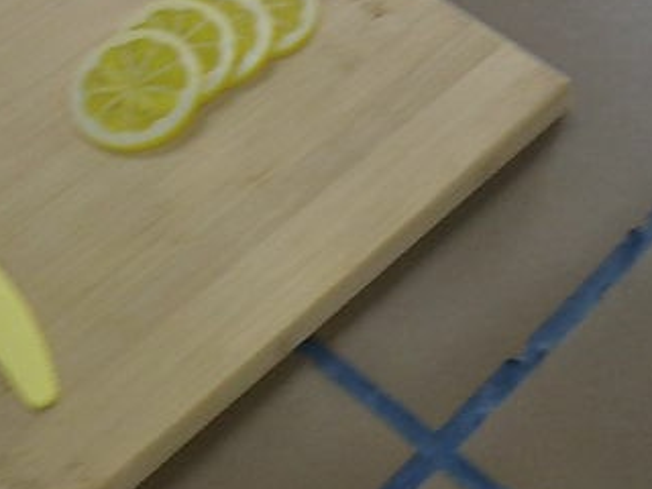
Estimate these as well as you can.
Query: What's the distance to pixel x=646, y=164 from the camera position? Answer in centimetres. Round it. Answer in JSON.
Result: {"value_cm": 40}
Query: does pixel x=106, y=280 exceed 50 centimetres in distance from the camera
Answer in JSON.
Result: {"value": false}
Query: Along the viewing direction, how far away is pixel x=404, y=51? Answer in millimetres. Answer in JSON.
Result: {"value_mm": 418}
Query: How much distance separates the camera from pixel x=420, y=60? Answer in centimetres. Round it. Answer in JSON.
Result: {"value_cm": 41}
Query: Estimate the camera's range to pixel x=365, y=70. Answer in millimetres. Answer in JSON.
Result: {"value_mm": 413}
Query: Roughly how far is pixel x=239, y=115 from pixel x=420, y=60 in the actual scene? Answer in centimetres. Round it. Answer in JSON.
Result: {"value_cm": 8}
